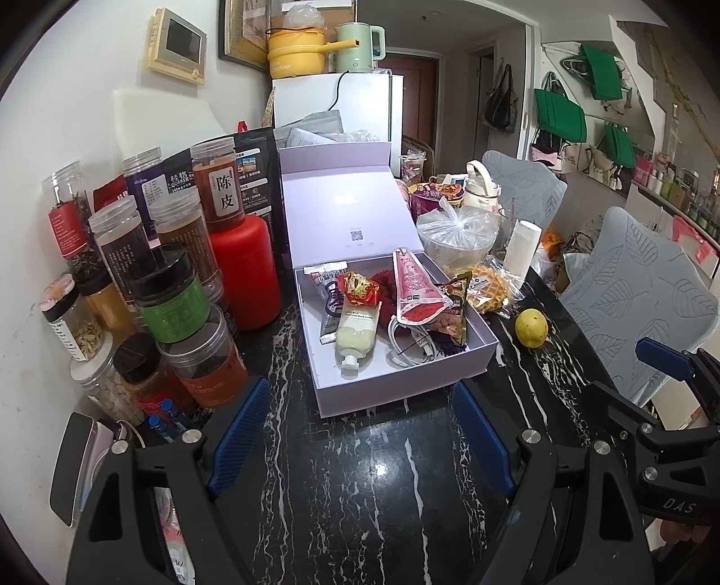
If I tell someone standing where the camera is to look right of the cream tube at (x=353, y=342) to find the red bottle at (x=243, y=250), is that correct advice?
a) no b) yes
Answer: a)
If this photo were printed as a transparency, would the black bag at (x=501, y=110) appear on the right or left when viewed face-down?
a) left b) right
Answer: a)
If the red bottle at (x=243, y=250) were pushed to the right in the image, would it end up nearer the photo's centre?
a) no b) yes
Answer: b)
